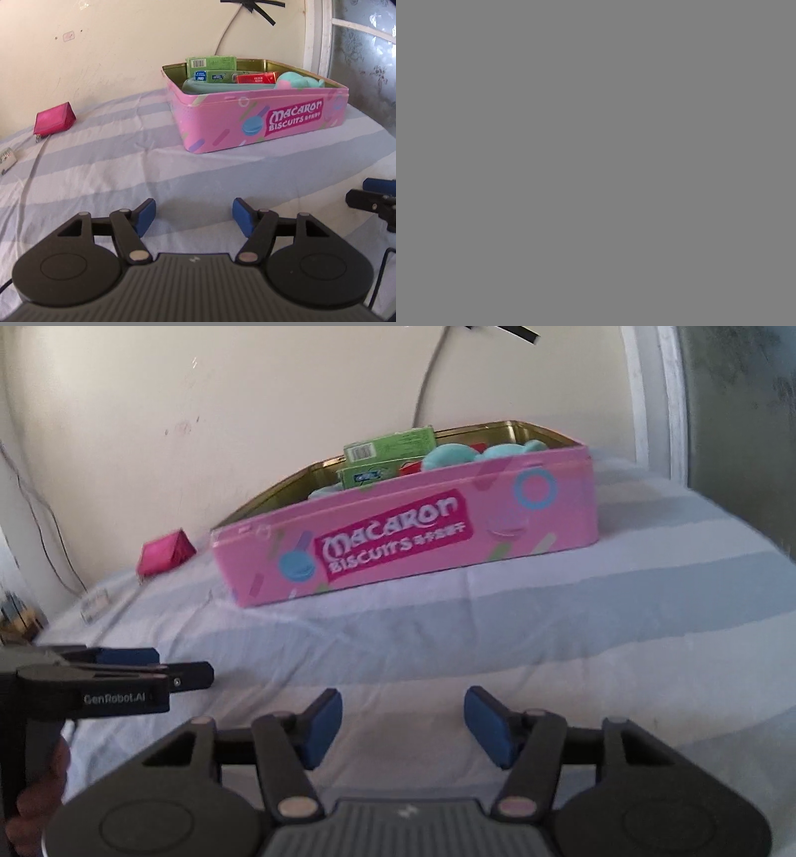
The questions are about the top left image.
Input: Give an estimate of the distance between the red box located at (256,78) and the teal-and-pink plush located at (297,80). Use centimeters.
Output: 9.9
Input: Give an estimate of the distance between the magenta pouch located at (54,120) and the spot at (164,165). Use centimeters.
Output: 29.3
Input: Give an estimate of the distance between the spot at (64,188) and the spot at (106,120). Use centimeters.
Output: 17.2
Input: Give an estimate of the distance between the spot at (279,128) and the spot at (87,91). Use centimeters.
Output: 45.2
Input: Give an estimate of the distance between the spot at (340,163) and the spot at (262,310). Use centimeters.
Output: 22.6
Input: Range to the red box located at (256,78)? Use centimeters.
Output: 31.7
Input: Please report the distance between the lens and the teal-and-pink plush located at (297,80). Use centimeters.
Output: 23.3
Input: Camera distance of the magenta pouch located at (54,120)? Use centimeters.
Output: 30.5
